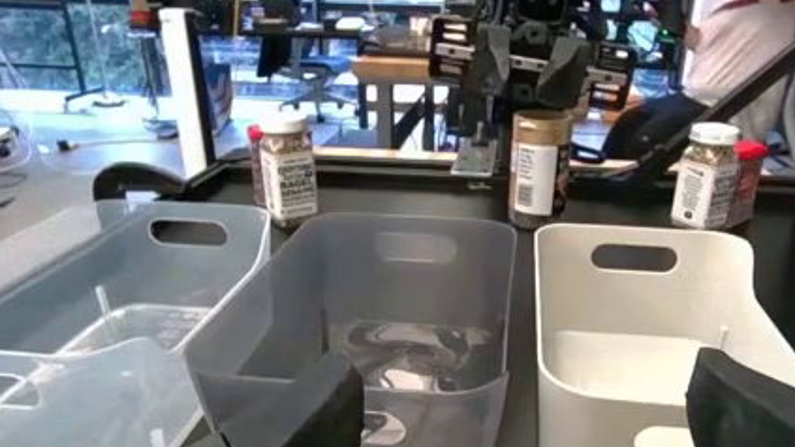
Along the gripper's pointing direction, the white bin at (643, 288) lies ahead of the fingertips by 12.4in.
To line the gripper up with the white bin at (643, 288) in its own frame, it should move 4.6in right and 3.9in down.
